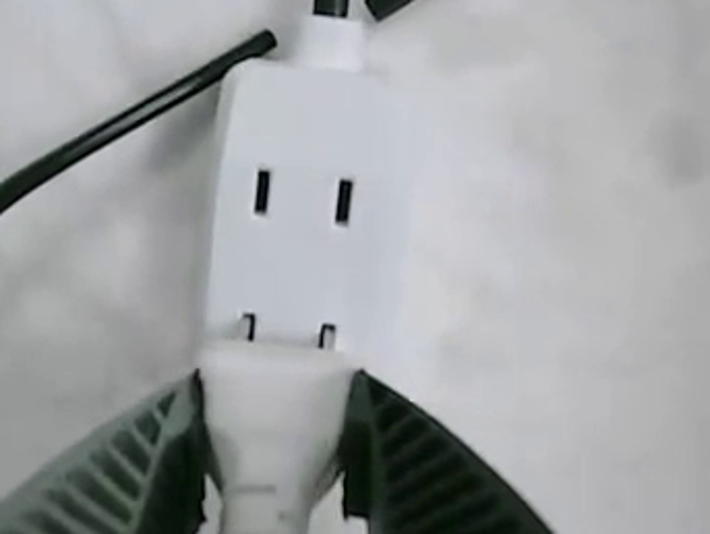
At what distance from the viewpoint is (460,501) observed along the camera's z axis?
0.106 m

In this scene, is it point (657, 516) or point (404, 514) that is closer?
point (404, 514)

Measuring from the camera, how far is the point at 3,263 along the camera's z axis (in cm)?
16.2

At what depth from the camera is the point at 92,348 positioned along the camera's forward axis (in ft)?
0.553

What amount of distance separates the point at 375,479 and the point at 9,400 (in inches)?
3.51

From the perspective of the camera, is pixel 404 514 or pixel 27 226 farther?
pixel 27 226

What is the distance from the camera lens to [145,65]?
155mm

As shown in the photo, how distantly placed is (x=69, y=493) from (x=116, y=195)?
0.227ft

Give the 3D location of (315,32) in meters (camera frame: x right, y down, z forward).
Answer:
(-0.006, -0.034, 0.133)

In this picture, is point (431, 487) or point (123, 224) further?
point (123, 224)

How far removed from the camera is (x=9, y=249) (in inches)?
6.33

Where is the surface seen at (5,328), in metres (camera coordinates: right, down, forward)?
(-0.063, 0.011, 0.166)

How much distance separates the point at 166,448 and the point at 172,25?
75 millimetres

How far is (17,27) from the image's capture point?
5.96 inches

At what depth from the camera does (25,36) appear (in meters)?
0.152

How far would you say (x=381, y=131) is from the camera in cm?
13.3
